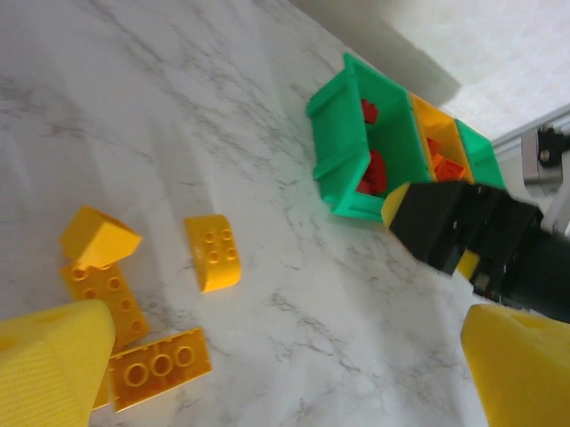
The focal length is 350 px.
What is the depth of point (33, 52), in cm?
26.4
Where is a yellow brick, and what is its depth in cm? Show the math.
Position in the image: (95, 239)
Edges: (70, 223), (120, 258)
Span in pixels = √((120 - 70)² + (258 - 223)²) = 61 px
Real span ≈ 3.8 cm
Depth = focal length × real span / span in pixels = 350 × 3.8 / 61 = 21.8 cm
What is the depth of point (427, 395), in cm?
39.8
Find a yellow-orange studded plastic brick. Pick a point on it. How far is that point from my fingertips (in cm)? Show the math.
Where the fingertips would meet: at (287, 320), depth ≈ 9.5 cm
Yellow-orange studded plastic brick: at (149, 369), depth ≈ 22.0 cm
Ahead = object depth - fingertip depth = 22.0 - 9.5 = 12.5 cm
Right of the fingertips ≈ -8.6 cm
Down from the fingertips ≈ 7.1 cm
Total distance = √(ahead² + right² + down²) = √(12.5² + (-8.6)² + 7.1²) = 16.8 cm
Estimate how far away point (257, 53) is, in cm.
42.7
